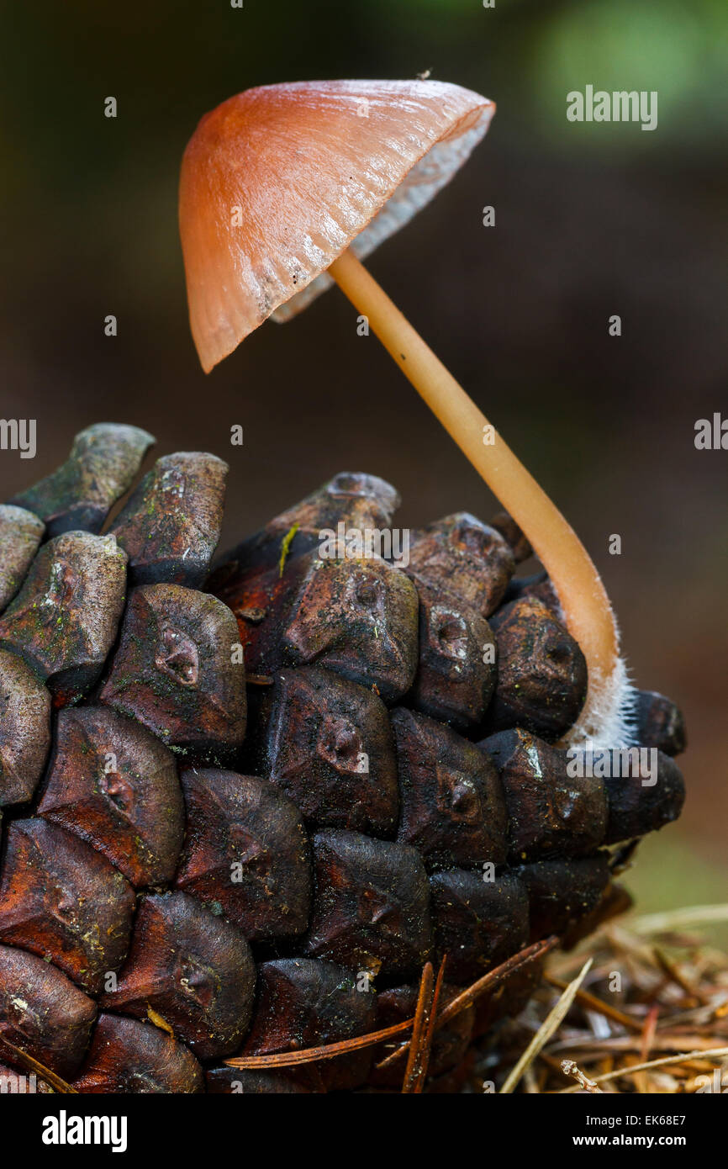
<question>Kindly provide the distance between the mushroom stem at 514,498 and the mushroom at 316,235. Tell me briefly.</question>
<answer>~28 millimetres</answer>
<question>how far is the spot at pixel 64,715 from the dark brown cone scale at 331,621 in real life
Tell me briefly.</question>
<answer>21 millimetres or so.</answer>
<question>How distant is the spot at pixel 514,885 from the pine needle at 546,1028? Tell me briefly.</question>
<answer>Around 19 millimetres, point to point.</answer>
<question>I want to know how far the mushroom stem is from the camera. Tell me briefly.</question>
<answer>Looks like 103 millimetres.</answer>
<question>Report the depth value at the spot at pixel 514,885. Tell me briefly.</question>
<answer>Somewhere near 94 millimetres.</answer>
